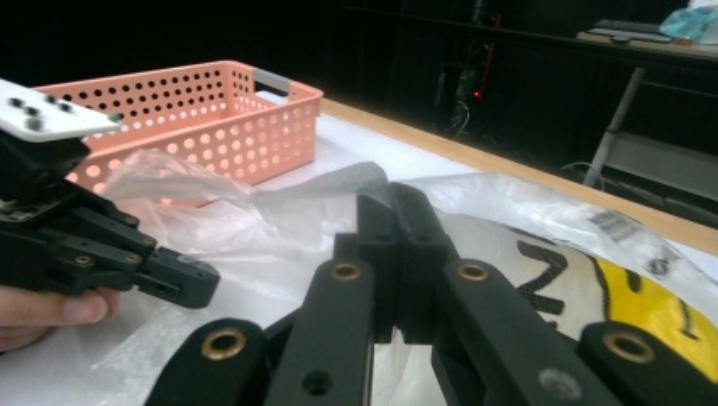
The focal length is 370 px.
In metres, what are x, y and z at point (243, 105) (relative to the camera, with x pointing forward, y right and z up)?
(0.524, -0.164, 0.139)

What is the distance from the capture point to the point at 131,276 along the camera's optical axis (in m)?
0.20

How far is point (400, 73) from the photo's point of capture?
1.60 m

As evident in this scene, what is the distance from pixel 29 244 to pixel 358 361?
0.638ft

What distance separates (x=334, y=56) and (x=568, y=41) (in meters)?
0.85

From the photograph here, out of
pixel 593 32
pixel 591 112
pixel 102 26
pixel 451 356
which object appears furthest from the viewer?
pixel 591 112

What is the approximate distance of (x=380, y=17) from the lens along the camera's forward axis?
4.241 ft

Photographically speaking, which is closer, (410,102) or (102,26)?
(102,26)

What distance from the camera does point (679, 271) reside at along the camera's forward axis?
28.2 cm

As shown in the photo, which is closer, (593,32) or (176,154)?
(176,154)

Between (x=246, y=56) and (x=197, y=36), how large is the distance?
7.71 inches

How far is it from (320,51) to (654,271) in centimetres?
142.0

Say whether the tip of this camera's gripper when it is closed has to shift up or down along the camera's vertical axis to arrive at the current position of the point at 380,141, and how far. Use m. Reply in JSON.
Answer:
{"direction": "up", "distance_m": 0.092}

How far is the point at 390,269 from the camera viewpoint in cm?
8.2

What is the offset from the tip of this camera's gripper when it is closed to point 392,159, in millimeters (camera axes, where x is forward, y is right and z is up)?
(348, 33, 60)

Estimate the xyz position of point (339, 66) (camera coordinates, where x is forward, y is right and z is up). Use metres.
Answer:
(1.498, -0.076, 0.555)

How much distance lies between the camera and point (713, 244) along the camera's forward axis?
1.186ft

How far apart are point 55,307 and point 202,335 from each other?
0.576ft

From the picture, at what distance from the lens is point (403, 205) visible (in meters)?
0.10

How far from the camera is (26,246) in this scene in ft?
0.56

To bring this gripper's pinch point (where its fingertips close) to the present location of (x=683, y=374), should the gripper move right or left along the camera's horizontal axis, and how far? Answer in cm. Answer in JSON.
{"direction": "right", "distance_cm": 3.6}

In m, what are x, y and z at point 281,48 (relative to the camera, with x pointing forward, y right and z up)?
(1.346, -0.279, 0.568)

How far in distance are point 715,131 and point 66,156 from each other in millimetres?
1711

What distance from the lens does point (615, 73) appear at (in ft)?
4.57

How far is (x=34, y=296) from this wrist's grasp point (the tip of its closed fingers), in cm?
17.8

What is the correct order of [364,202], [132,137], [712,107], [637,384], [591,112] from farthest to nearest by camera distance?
[591,112] > [712,107] > [132,137] > [364,202] > [637,384]

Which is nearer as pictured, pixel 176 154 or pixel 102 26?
pixel 176 154
